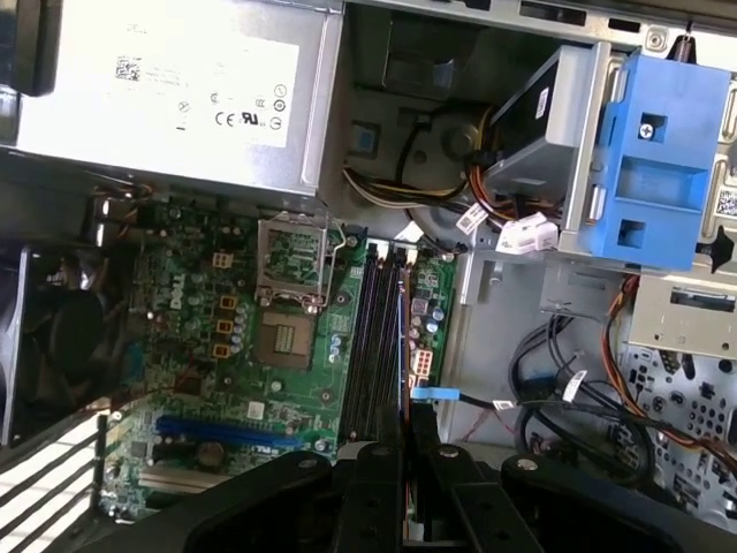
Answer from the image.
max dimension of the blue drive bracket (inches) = 3.2
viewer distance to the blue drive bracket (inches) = 7.2
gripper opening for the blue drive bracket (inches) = 1.8
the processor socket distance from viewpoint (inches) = 13.4
